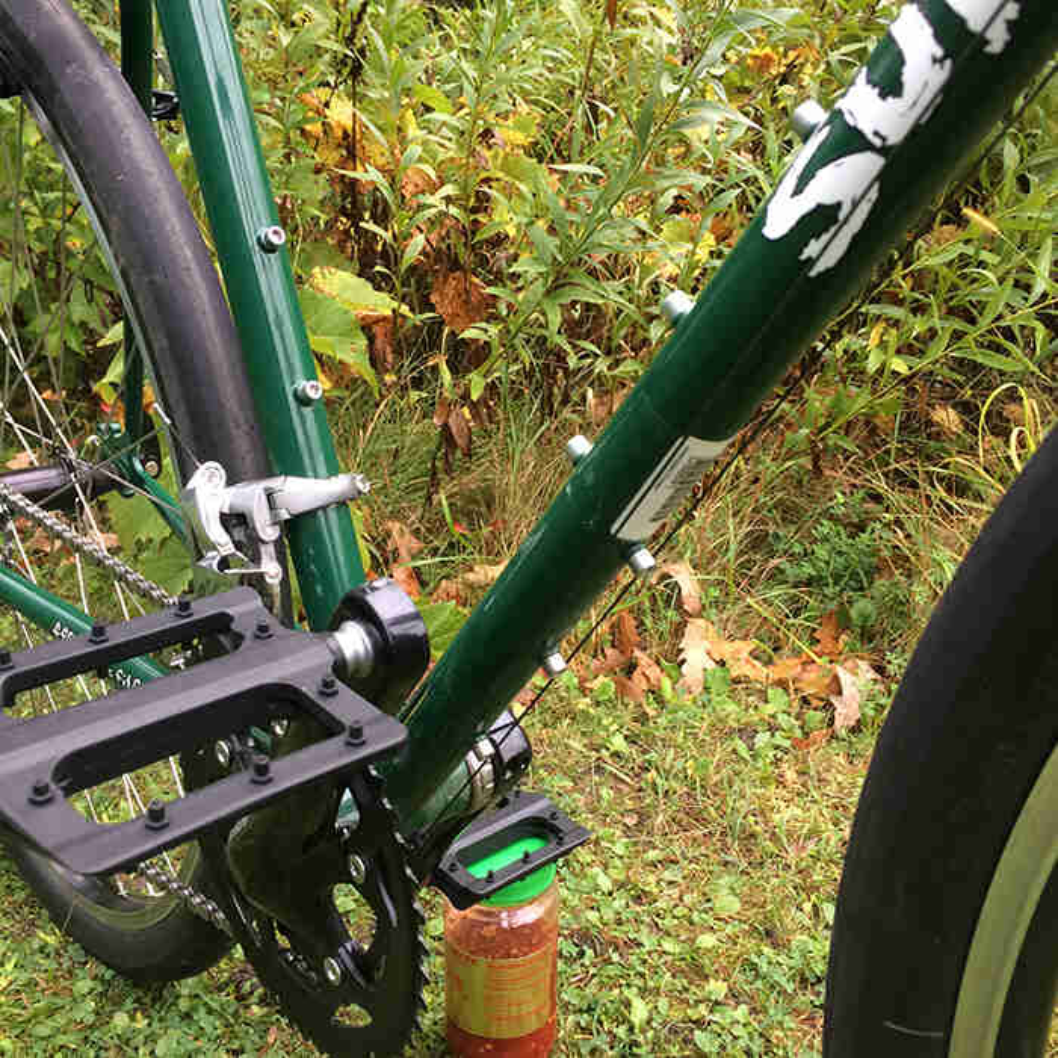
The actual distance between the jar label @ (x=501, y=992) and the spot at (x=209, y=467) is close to 0.47 meters.
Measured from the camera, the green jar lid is 1.34 meters away.
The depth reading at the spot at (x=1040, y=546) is 0.90 meters.
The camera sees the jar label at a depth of 1.39 meters.
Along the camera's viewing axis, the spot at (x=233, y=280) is 1.25 meters out.
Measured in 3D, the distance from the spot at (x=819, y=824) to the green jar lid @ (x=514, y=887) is 0.51 meters.
